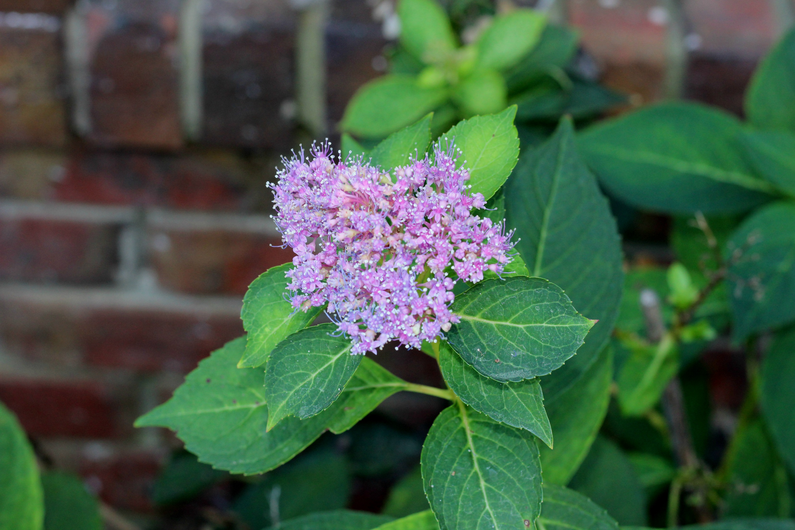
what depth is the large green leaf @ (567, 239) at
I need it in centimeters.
around 51.6 cm
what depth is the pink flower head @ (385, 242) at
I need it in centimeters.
around 40.2 cm
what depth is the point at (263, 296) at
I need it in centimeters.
around 41.4 cm
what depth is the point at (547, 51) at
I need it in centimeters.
around 69.3 cm
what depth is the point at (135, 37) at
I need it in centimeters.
around 73.7 cm
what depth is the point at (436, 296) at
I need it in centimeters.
around 40.1 cm
